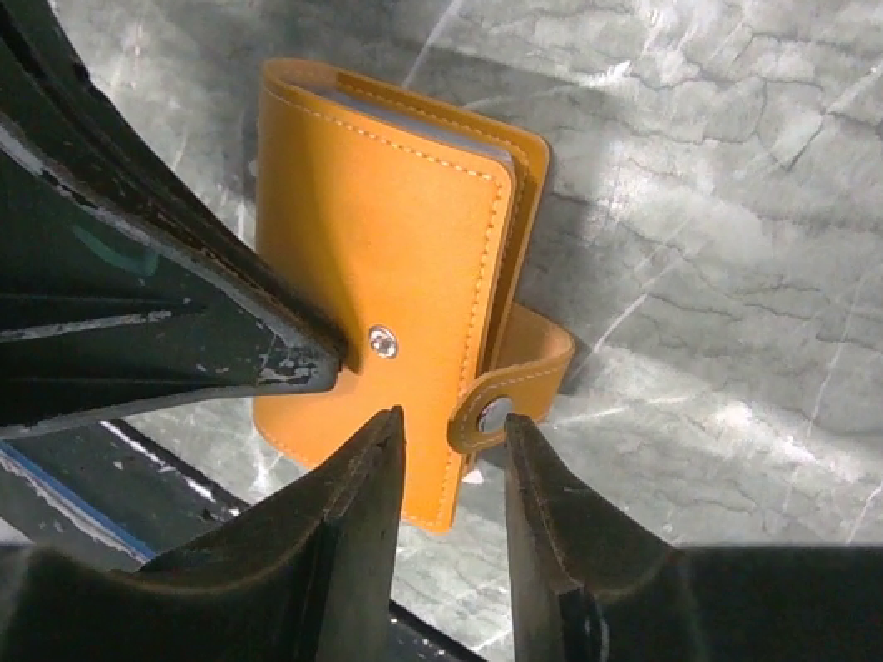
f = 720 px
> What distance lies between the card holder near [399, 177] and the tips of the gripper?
~5.3 centimetres
